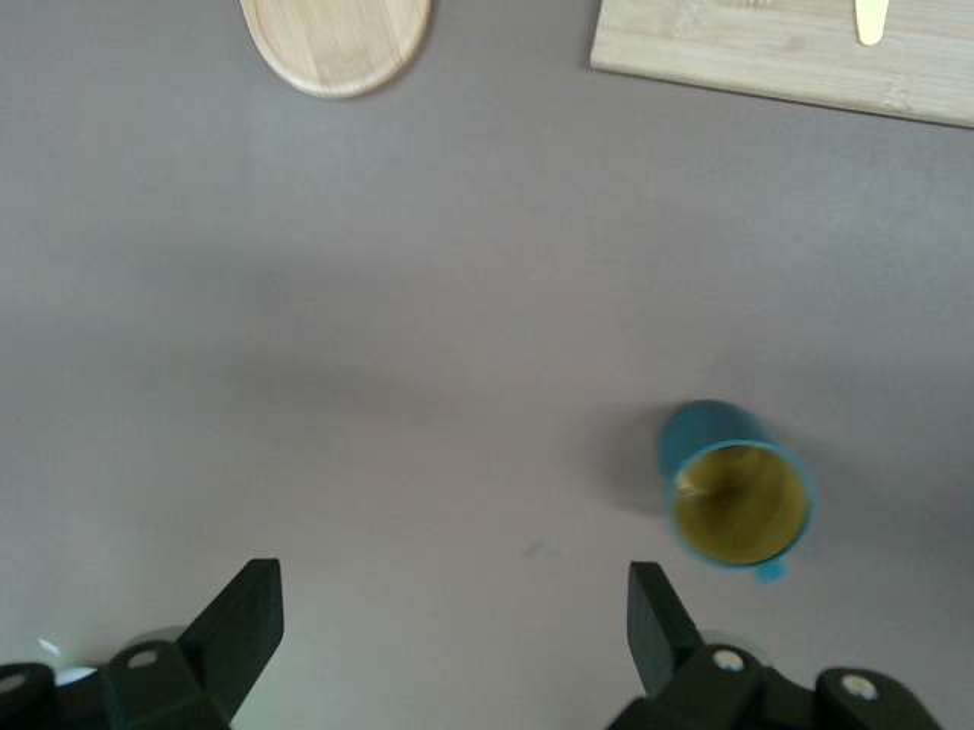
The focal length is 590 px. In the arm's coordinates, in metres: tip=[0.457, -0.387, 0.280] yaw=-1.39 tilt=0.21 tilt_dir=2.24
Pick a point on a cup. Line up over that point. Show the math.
Cup: at (738, 493)
Going straight down, the gripper lands at: (548, 382)
Error right in the image ~ 0.136 m
Error up in the image ~ -0.072 m
Image right, in the arm's axes = (cos(yaw), sin(yaw)) = (cos(-1.39), sin(-1.39)) = (0.180, -0.984)
Image up, in the arm's axes = (-sin(yaw), cos(yaw)) = (0.984, 0.180)
Move = error right * image right + error up * image up = 0.136 * (0.180, -0.984) + (-0.072) * (0.984, 0.180) = (-0.046, -0.147) m
Target = tip + move = (0.457, -0.387) + (-0.046, -0.147) = (0.411, -0.534) m
Length of the move = sqrt((-0.046)**2 + (-0.147)**2) = 0.154 m
Lined up before the move (within 0.02 m)? 0.154 >= 0.02, so no
